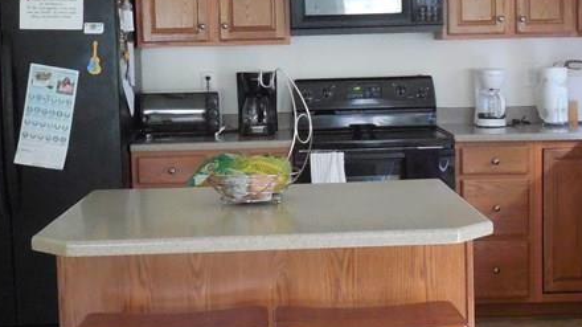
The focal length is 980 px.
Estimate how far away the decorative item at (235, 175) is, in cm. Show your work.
Endpoints: (192, 177), (291, 181)
True span ≈ 29.2 cm
Span in the image = sqrt((291 - 192)^2 + (181 - 177)^2) = 99 px
Distance from the camera = focal length * true span / span in the image = 980 * 29.2 / 99 = 289.1 cm
